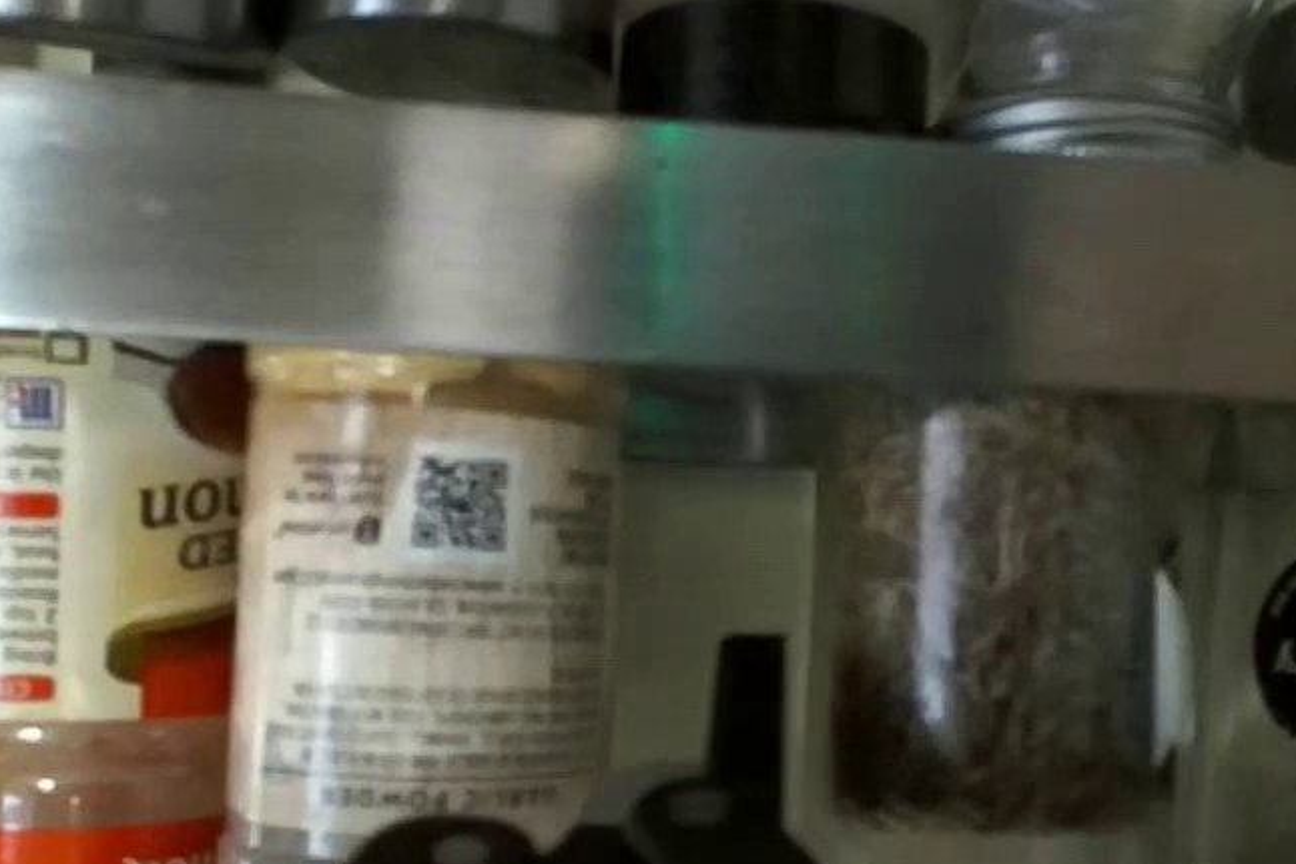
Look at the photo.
Would a 10 mm slot accommodate the dried herb at pixel (992, 560) widthwise? True or false?
Answer:
false
